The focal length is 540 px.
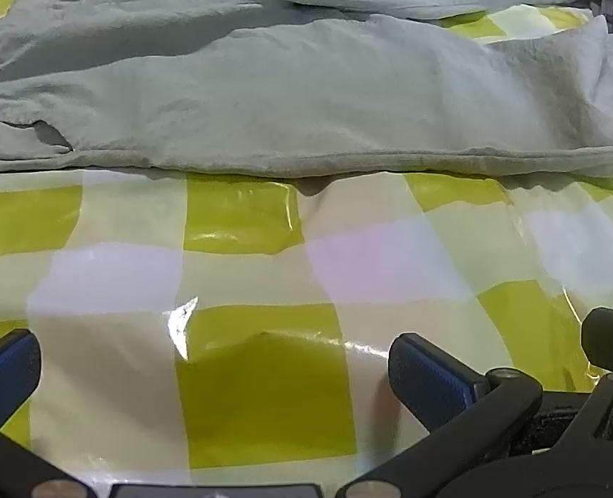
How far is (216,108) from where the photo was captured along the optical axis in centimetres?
31.0

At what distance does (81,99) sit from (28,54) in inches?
2.23

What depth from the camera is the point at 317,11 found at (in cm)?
40.1

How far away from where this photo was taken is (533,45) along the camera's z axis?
36.1 cm

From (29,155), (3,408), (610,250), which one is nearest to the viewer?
(3,408)

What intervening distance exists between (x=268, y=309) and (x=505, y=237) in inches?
4.47

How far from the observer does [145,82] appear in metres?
0.327

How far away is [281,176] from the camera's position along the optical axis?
27.0 centimetres

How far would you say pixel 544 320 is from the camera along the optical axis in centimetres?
19.4

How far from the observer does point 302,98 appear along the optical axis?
325mm

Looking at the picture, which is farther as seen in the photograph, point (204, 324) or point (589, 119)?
point (589, 119)

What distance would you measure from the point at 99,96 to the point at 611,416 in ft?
1.067

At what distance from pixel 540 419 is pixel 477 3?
0.454m

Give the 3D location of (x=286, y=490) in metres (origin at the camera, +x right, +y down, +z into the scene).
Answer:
(-0.002, 0.031, 0.064)

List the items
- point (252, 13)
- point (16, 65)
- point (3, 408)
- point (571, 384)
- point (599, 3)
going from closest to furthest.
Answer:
point (3, 408) → point (571, 384) → point (16, 65) → point (252, 13) → point (599, 3)

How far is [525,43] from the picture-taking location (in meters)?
0.369

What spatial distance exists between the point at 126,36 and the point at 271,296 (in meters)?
0.247

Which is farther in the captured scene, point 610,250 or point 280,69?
point 280,69

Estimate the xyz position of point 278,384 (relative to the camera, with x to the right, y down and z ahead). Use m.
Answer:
(-0.008, 0.043, 0.168)

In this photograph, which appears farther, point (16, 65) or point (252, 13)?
point (252, 13)

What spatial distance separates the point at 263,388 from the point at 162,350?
3.6cm

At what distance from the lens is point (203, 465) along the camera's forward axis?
15.8 cm

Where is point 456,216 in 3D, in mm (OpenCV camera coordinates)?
(69, -14, 237)
